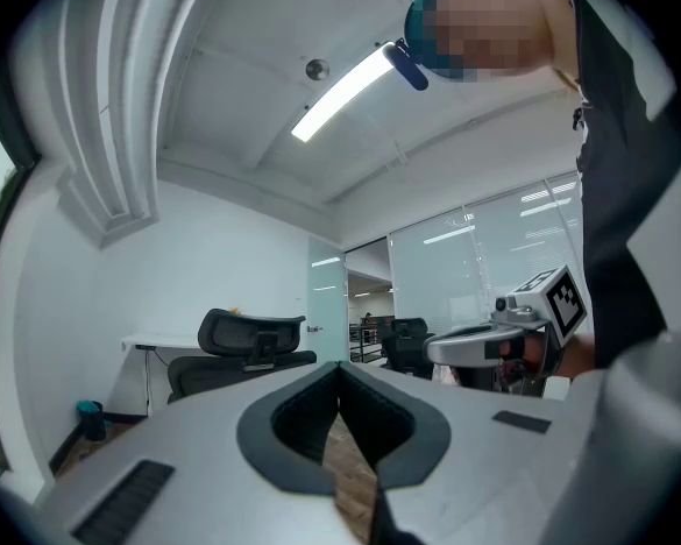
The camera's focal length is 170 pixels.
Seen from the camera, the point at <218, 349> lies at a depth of 17.5in.
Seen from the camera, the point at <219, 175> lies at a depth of 78.8in.
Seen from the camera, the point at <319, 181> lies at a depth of 121.3in.
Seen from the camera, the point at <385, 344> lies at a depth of 67.1in.
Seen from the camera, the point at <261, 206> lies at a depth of 95.8in.
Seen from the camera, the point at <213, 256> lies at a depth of 67.8in.
